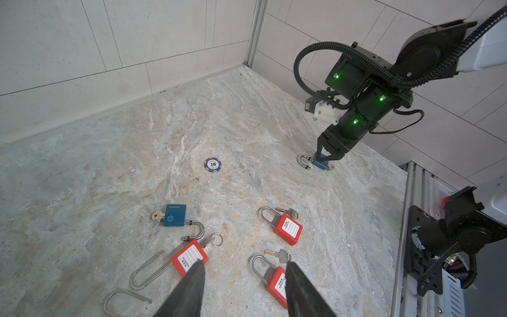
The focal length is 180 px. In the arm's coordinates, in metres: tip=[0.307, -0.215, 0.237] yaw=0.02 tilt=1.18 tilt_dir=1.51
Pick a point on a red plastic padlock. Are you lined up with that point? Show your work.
Red plastic padlock: at (192, 253)
Spot straight below the gripper: (211, 309)
Offset right in the picture ≈ -0.039 m
Offset up in the picture ≈ 0.065 m
Picture right, in the arm's axes = (cos(yaw), sin(yaw)) = (cos(0.02), sin(0.02)) = (1.000, 0.020)
Picture up, in the arm's axes = (-sin(yaw), cos(yaw)) = (-0.020, 1.000)
Move = offset right · picture right + offset up · picture up = -0.039 · (1.000, 0.020) + 0.065 · (-0.020, 1.000) = (-0.040, 0.064) m
New position = tip + move = (0.307, -0.215) + (-0.040, 0.064) = (0.267, -0.151) m
Length of the move = √((-0.040)² + 0.064²) = 0.075 m
Lined up (within 0.02 m)? 0.075 ≥ 0.02, so no
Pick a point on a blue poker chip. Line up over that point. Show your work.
Blue poker chip: at (212, 163)
Spot straight below the gripper: (211, 309)
Offset right in the picture ≈ -0.030 m
Offset up in the picture ≈ 0.257 m
Picture right, in the arm's axes = (cos(yaw), sin(yaw)) = (cos(0.02), sin(0.02)) = (1.000, 0.020)
Picture up, in the arm's axes = (-sin(yaw), cos(yaw)) = (-0.020, 1.000)
Move = offset right · picture right + offset up · picture up = -0.030 · (1.000, 0.020) + 0.257 · (-0.020, 1.000) = (-0.035, 0.256) m
New position = tip + move = (0.307, -0.215) + (-0.035, 0.256) = (0.272, 0.041) m
Length of the move = √((-0.035)² + 0.256²) = 0.258 m
Lined up already (within 0.02 m)? 0.258 ≥ 0.02, so no
